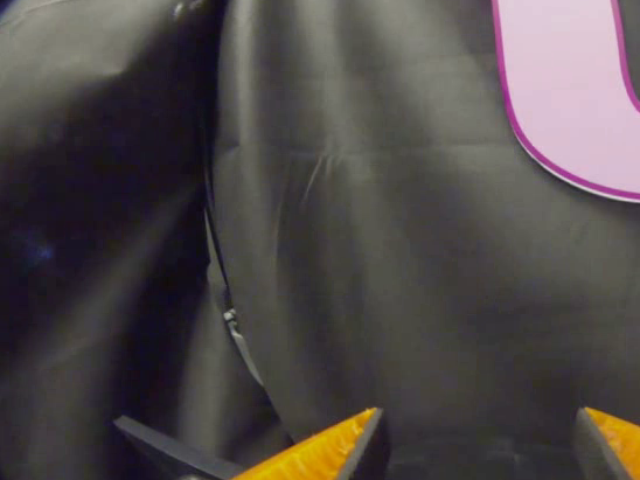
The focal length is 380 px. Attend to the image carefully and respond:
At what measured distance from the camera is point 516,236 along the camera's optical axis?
23.4 centimetres

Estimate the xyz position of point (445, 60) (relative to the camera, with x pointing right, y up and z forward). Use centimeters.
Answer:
(7.4, 14.8, 23.5)

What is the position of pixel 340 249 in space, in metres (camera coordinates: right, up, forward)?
(0.016, -0.008, 0.305)

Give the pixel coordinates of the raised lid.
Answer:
(477,477)

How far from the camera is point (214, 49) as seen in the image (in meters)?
0.320

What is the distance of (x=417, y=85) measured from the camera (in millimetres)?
251

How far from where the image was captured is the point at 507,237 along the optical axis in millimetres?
237

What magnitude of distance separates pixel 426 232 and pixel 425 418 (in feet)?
0.630

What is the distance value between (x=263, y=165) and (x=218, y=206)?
0.188ft

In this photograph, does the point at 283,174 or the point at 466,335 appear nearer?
the point at 466,335

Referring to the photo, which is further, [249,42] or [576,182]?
[249,42]

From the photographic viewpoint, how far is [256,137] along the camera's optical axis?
0.312 metres

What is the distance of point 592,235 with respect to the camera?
203 millimetres

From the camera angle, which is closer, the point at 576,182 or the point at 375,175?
the point at 576,182

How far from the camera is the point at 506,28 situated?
0.201 meters

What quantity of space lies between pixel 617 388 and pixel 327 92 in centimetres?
35.3

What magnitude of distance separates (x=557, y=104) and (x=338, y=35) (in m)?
0.184

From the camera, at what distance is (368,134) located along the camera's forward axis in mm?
278
